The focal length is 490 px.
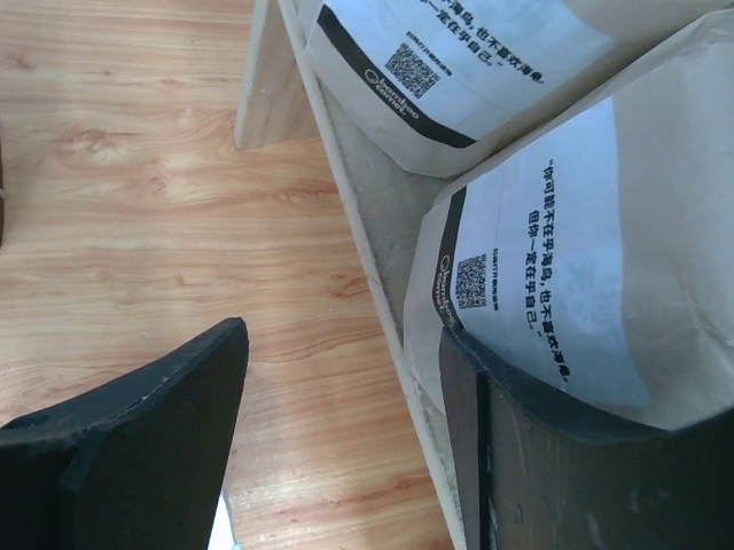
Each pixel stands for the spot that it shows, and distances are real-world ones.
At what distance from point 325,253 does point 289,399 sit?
120 mm

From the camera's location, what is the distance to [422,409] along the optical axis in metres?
0.191

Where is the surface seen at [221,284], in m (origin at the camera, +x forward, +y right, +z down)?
(0.379, -0.112, 0.007)

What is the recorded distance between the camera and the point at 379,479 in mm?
398

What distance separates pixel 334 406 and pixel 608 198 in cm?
32.8

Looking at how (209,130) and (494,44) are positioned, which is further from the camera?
(209,130)

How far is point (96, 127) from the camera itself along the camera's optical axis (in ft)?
1.194

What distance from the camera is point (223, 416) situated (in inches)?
4.88

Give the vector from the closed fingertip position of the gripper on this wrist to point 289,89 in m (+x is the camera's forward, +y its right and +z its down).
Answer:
(0.165, -0.042, -0.136)

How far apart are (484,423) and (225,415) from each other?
6.9 centimetres

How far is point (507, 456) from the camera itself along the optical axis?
78 mm

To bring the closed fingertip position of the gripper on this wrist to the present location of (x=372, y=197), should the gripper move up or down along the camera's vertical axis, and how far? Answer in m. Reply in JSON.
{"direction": "up", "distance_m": 0.048}

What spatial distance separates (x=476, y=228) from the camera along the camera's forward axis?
0.447 ft

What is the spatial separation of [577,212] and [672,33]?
38mm

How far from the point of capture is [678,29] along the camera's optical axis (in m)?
0.096

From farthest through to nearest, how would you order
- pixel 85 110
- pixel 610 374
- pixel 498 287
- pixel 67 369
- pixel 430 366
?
pixel 85 110, pixel 67 369, pixel 430 366, pixel 498 287, pixel 610 374

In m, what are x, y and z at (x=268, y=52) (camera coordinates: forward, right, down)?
(0.261, -0.053, -0.119)

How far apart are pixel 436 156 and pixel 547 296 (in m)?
0.079

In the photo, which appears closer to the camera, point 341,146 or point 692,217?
point 692,217

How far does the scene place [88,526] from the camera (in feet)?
0.216

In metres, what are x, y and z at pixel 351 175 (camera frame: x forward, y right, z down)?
(0.193, -0.006, -0.039)

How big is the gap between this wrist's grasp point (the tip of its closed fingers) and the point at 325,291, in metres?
0.256

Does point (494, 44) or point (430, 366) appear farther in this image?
point (430, 366)

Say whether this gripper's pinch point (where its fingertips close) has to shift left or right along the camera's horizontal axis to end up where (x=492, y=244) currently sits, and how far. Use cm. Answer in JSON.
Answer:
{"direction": "right", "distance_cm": 4.0}

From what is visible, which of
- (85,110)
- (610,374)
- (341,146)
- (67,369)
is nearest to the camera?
(610,374)

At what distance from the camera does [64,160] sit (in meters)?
0.354

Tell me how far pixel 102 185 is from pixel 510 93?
1.086 ft
